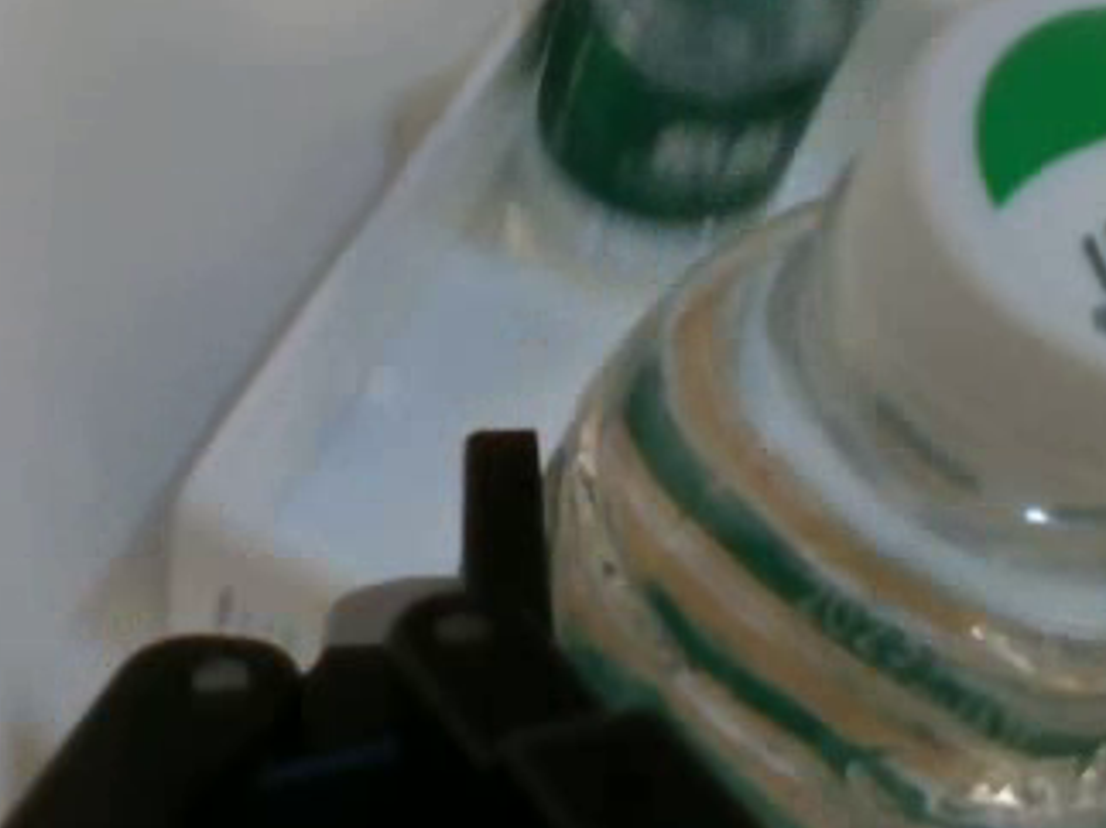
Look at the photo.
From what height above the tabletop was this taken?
16.4 in.
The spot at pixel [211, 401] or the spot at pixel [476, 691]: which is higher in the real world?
The spot at pixel [476, 691].
